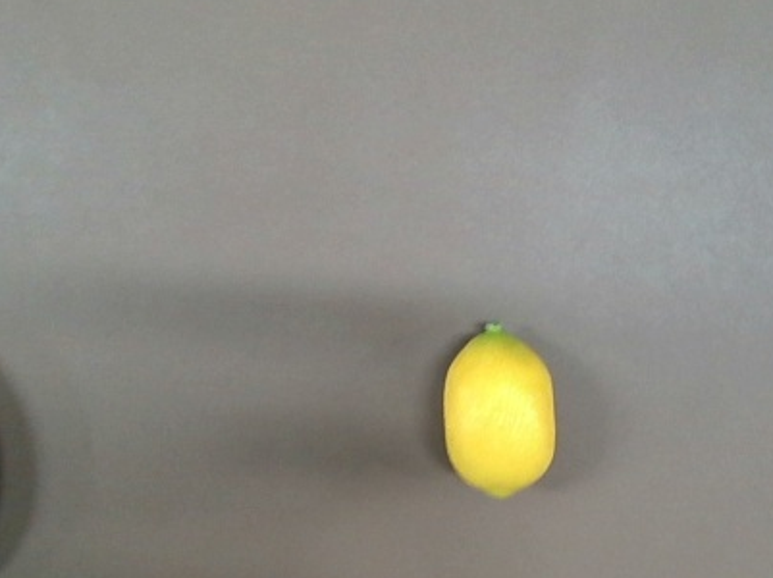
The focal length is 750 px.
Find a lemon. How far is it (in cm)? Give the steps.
Pixel: (500, 413)
Opposite edges: (499, 326), (499, 498)
Size in pixels = 498 − 326 = 172 px
Physical size ≈ 9.1 cm
Distance = focal length × physical size ÷ size in pixels = 750 × 9.1 ÷ 172 = 39.7 cm
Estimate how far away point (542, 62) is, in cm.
40.7
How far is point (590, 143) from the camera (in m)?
0.411
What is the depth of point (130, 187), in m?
0.433
